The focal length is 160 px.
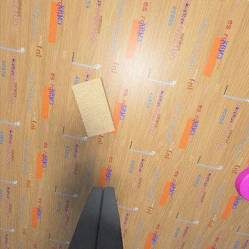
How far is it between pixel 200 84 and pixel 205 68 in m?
0.03

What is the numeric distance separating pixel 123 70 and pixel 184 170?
0.908 ft

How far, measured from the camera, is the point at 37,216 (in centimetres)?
43.7

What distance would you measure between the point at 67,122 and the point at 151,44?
250 mm

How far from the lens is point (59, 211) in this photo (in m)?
0.43

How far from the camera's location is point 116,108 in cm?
36.9

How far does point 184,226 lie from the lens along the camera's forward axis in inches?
17.57

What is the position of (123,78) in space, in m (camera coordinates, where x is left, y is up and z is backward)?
(0.003, 0.100, -0.354)

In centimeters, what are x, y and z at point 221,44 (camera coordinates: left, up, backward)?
(-19.1, 15.9, -34.2)

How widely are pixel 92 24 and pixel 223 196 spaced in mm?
504

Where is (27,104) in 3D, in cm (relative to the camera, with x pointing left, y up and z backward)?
(22.7, 4.6, -36.4)

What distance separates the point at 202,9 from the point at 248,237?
568mm

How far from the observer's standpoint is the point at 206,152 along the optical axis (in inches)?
15.58

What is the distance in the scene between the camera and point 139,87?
1.178ft

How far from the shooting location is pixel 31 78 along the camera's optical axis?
35.1 centimetres

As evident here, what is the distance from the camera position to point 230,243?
45.9cm

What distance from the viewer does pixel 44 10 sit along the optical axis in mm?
321
